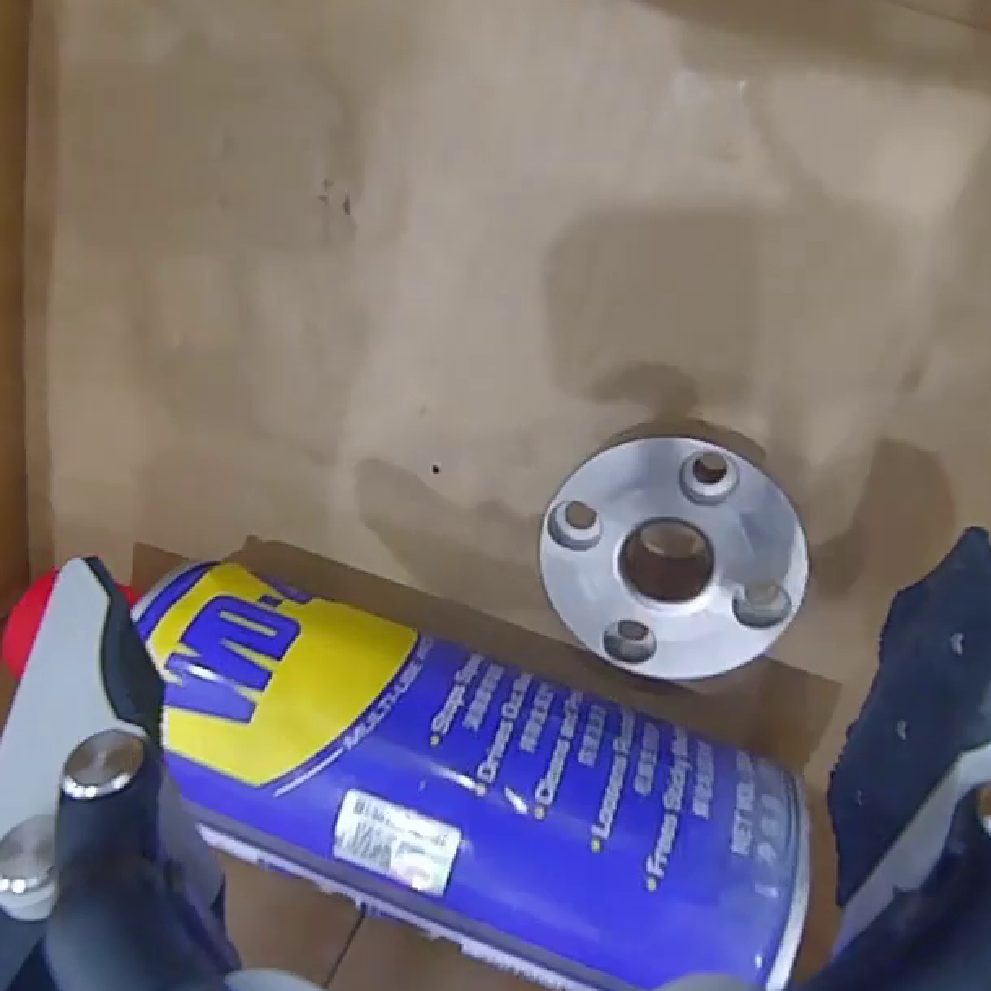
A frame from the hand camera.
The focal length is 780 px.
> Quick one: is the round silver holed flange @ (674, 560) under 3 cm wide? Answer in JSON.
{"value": false}
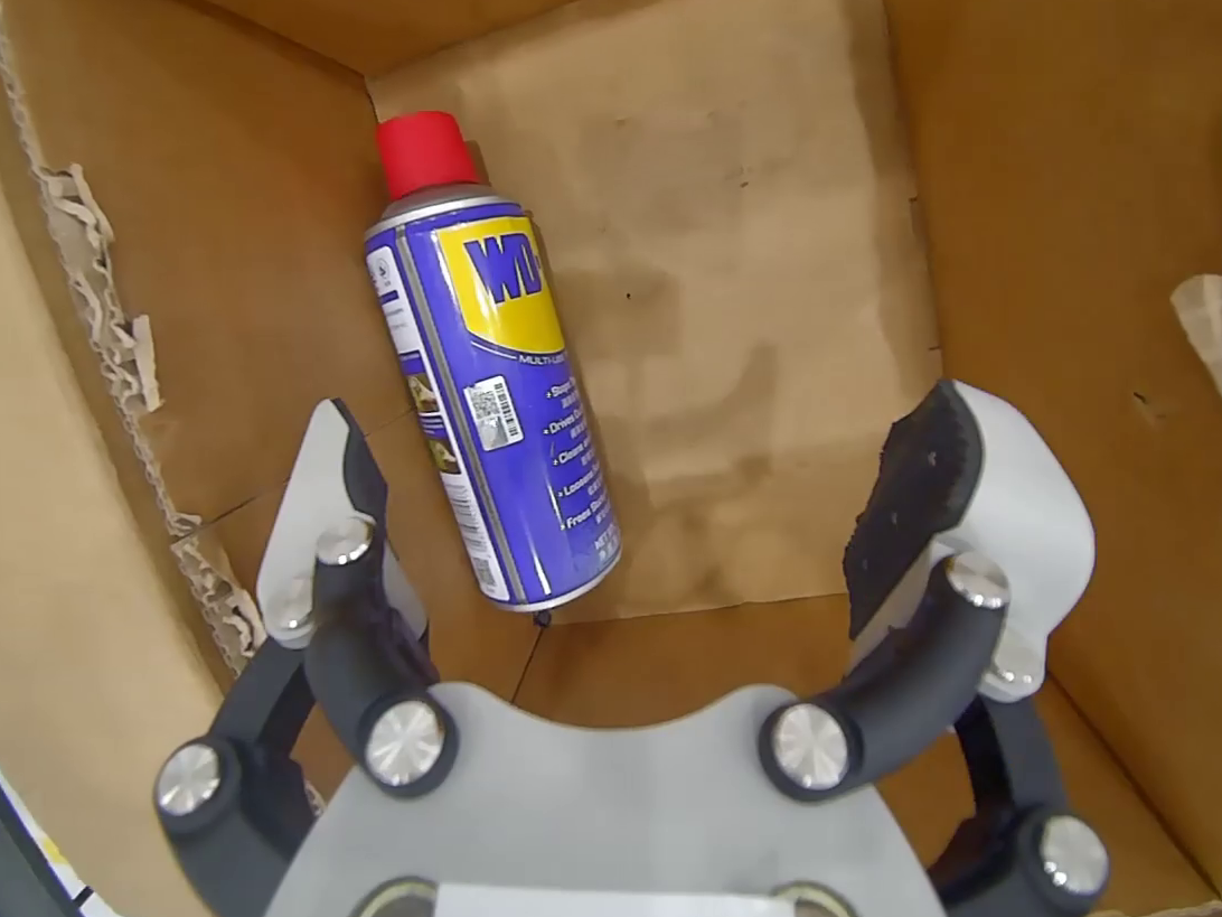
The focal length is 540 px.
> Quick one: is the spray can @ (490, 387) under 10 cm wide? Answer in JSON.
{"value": true}
